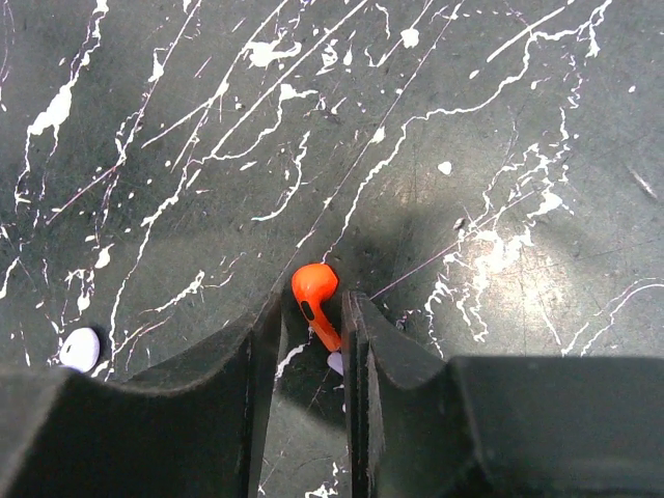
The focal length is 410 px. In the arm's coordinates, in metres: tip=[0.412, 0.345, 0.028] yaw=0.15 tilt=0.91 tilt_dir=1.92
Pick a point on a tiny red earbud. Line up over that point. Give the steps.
Tiny red earbud: at (314, 282)
Spot straight below the gripper: (310, 298)
Gap right in the picture ≈ 0.002 m
Gap up in the picture ≈ 0.006 m
Picture right, in the arm's axes = (cos(yaw), sin(yaw)) = (cos(0.15), sin(0.15)) = (0.989, 0.149)
Picture up, in the arm's axes = (-sin(yaw), cos(yaw)) = (-0.149, 0.989)
Move = gap right * picture right + gap up * picture up = 0.002 * (0.989, 0.149) + 0.006 * (-0.149, 0.989) = (0.001, 0.006) m
Goal = tip + move = (0.412, 0.345) + (0.001, 0.006) = (0.413, 0.351) m
Distance to move = sqrt(0.001^2 + 0.006^2) = 0.006 m
Lined up before moving (within 0.02 m)? 0.006 < 0.02, so yes
